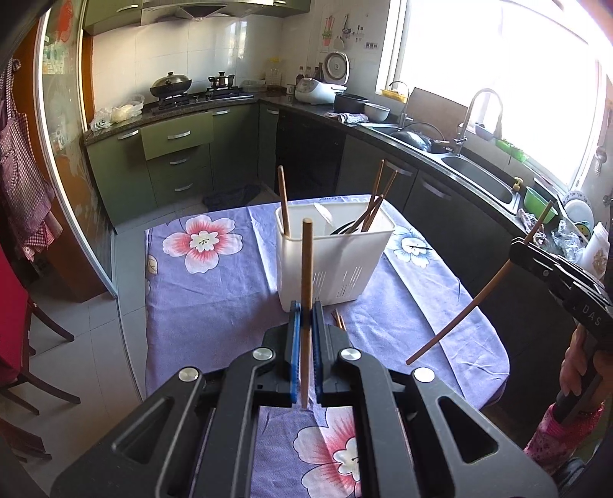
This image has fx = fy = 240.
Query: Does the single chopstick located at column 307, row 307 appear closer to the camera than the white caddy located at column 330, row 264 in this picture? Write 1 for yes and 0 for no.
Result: 1
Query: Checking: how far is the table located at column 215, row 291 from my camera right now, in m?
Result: 0.369 m.
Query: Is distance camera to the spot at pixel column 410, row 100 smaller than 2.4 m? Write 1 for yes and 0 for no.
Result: 1
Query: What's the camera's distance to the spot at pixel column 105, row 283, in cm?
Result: 94.5 cm.
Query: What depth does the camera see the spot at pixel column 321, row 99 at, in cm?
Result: 126.0 cm.
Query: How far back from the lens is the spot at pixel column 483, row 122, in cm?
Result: 88.1 cm.
